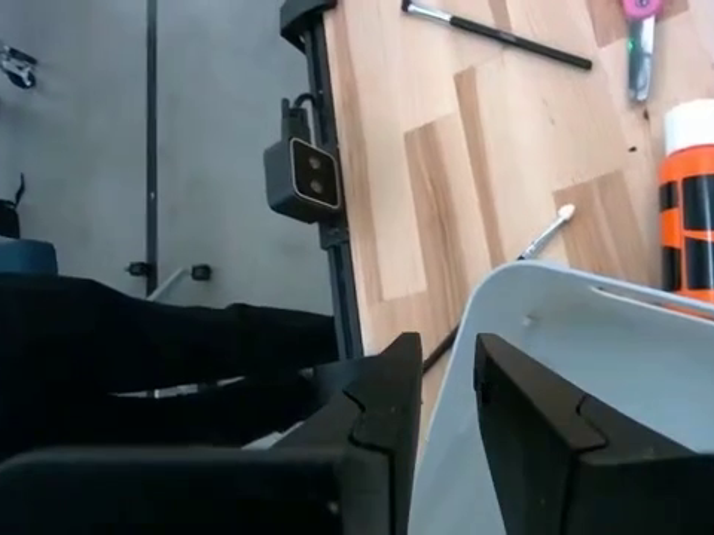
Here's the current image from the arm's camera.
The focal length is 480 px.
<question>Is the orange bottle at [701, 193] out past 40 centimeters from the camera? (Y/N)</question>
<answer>N</answer>
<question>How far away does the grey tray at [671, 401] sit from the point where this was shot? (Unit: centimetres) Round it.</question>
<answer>21 centimeters</answer>
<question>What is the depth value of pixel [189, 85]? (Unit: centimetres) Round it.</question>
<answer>201 centimeters</answer>
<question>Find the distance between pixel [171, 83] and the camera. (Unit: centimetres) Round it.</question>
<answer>208 centimeters</answer>
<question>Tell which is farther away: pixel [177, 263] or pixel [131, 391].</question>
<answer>pixel [177, 263]</answer>
